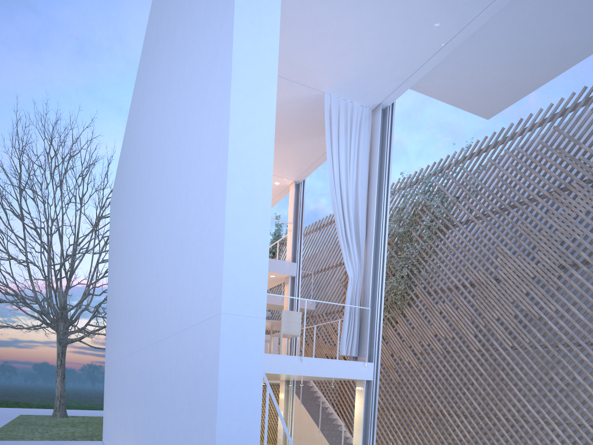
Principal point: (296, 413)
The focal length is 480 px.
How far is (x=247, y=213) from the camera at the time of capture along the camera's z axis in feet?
6.29

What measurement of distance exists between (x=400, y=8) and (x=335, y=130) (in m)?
1.10

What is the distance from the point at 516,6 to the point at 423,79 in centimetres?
96

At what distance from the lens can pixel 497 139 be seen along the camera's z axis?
541cm

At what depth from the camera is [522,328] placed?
16.5 feet

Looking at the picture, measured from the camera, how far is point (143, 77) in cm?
447

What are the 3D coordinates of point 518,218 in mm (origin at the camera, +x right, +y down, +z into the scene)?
(2400, -2117, 5163)

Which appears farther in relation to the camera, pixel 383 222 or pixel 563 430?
pixel 563 430

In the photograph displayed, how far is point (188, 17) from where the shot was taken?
2648mm

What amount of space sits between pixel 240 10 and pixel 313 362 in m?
2.62

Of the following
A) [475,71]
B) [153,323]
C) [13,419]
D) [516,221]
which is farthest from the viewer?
[13,419]

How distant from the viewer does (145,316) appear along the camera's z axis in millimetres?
3954

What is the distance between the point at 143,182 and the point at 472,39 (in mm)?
2952

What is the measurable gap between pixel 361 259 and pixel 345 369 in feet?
3.50

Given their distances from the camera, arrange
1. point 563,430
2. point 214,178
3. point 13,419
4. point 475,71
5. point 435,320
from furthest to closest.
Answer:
point 13,419 → point 435,320 → point 563,430 → point 475,71 → point 214,178

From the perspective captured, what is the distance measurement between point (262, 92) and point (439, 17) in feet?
7.62

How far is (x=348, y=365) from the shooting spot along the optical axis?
4.34 m

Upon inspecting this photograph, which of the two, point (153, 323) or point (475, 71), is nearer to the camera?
point (153, 323)

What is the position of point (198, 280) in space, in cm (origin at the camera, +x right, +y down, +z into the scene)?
(-47, -64, 227)

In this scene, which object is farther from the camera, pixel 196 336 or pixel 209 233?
pixel 196 336

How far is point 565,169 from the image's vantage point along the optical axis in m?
4.68

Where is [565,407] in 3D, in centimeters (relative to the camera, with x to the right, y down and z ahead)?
(265, -7, 469)

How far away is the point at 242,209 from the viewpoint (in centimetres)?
191
